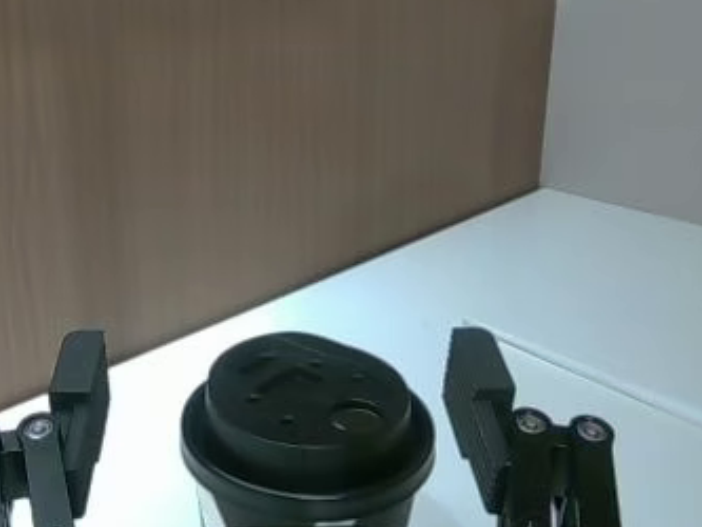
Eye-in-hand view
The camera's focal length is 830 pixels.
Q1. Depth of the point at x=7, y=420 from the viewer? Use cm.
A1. About 45.7cm

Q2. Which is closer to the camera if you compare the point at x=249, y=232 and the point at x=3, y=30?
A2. The point at x=3, y=30

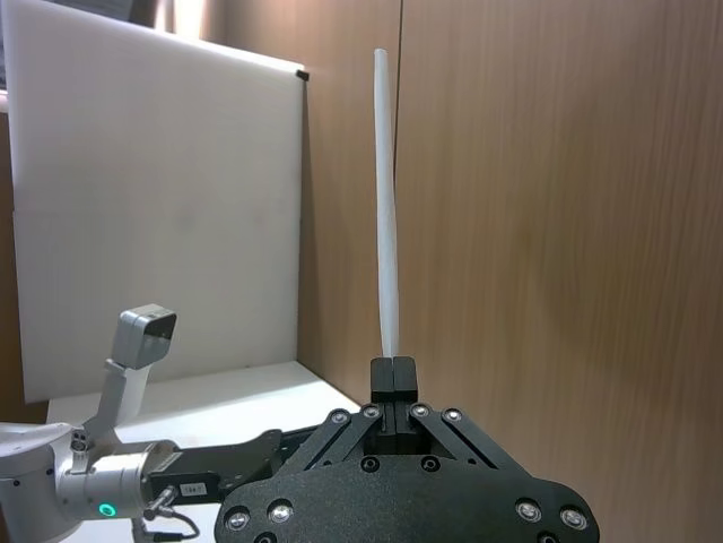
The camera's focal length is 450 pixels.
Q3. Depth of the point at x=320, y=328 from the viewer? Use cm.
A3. About 98.9cm

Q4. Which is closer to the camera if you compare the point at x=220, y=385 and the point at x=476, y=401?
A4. The point at x=476, y=401

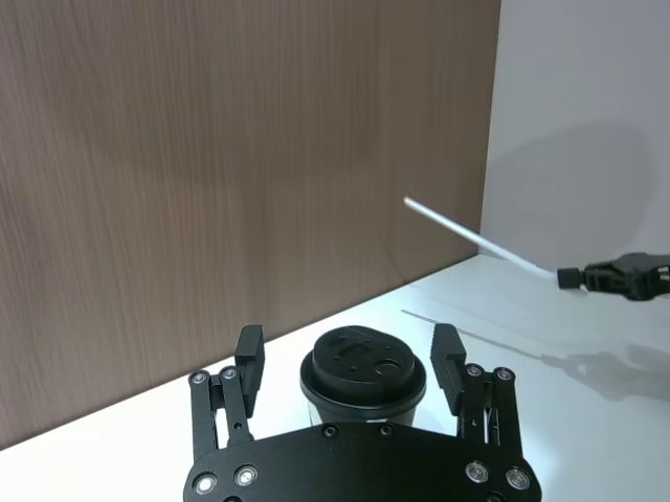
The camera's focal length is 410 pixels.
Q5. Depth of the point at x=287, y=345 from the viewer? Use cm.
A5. About 52.2cm

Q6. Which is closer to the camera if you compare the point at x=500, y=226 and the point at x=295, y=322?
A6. The point at x=295, y=322

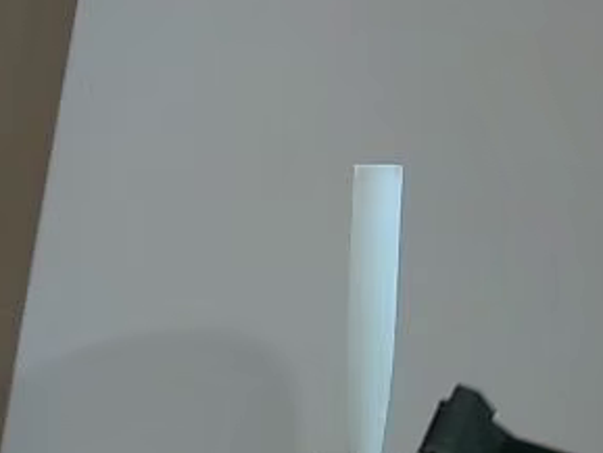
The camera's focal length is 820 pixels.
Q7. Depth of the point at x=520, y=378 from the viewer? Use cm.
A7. About 69.9cm

